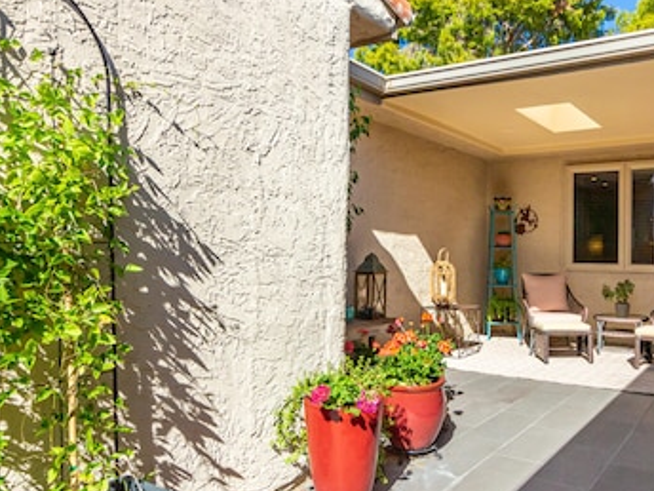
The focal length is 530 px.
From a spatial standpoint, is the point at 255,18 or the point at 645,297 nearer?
the point at 255,18

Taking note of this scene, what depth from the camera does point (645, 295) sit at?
626 centimetres

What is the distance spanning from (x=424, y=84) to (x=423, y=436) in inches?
116

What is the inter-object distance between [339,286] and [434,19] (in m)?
10.6

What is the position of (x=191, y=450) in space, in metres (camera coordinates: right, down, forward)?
(-0.54, 0.87, 2.43)

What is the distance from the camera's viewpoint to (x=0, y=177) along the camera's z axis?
1829 millimetres

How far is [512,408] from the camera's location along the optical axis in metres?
3.94

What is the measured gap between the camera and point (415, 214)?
617cm

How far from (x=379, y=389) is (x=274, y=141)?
1363 mm

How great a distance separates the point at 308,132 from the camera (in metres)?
2.92

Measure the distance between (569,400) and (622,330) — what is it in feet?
9.41

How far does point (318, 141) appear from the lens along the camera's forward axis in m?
2.97

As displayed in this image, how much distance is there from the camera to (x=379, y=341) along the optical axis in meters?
5.41

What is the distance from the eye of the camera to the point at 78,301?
6.10 ft

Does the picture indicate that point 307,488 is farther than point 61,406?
Yes

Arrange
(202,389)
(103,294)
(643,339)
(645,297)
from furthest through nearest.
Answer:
(645,297) > (643,339) > (202,389) > (103,294)

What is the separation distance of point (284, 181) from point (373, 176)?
9.63 feet

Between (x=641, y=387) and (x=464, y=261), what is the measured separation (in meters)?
3.16

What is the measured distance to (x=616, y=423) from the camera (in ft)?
11.4

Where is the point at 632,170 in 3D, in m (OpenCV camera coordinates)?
(4.12, -1.02, 6.45)

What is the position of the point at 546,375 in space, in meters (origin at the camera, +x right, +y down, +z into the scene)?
(2.15, 1.28, 4.85)

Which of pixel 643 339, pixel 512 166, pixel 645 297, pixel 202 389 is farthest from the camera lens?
pixel 512 166

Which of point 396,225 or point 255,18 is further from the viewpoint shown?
point 396,225
